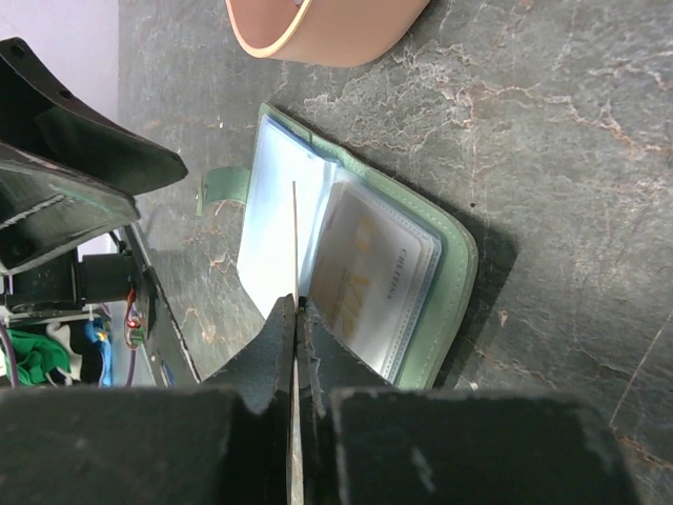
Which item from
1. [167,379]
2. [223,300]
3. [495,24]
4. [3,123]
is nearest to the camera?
[495,24]

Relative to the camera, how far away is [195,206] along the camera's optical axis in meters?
0.361

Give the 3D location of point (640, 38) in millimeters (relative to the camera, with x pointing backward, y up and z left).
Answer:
(-96, 43, -61)

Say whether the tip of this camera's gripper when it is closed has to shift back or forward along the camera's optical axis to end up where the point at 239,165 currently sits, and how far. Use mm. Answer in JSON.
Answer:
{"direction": "forward", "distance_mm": 126}

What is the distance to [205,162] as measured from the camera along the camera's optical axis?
0.331 meters

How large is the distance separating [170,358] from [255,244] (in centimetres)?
27.6

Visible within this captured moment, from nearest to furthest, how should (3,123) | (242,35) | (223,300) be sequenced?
(242,35)
(3,123)
(223,300)

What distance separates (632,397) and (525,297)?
0.102 feet

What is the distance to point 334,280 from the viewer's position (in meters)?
0.173

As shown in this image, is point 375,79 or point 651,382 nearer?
point 651,382

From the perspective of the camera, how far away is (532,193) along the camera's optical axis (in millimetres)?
117

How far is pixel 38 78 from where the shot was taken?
0.773 ft

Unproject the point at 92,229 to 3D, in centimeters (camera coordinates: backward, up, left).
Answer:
(-21.1, 1.1, 11.9)

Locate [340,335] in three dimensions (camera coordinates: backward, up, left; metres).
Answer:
(-0.167, -0.030, -0.001)

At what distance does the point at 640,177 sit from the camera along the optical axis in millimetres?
98

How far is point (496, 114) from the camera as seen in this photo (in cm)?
12.5

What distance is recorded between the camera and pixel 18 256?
0.712ft

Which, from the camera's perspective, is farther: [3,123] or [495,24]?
[3,123]

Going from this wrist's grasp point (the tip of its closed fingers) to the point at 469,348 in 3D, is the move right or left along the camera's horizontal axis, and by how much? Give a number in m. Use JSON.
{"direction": "right", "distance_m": 0.052}

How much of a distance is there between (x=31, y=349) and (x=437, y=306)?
38.47 inches

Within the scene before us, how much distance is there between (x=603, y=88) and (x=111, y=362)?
99.1 centimetres

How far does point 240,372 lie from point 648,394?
0.084m

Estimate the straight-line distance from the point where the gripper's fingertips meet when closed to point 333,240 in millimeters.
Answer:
36

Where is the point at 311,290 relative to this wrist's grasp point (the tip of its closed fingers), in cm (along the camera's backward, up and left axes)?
(-3.7, 0.2, -0.3)

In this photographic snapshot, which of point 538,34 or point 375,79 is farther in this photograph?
point 375,79

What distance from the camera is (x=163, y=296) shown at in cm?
47.2

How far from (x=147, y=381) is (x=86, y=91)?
18.66 inches
